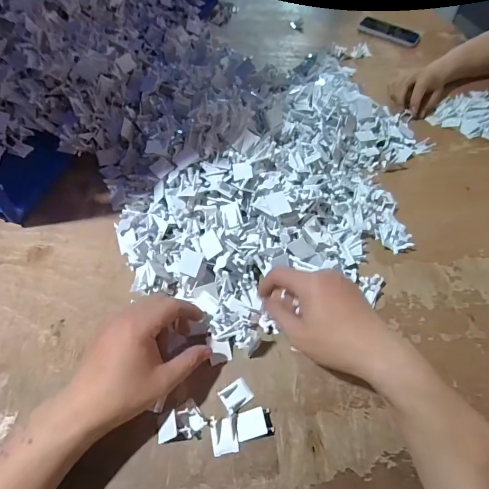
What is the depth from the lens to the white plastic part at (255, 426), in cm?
33.5
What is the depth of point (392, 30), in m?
0.852
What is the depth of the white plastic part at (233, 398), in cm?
35.3
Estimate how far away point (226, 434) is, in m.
0.329
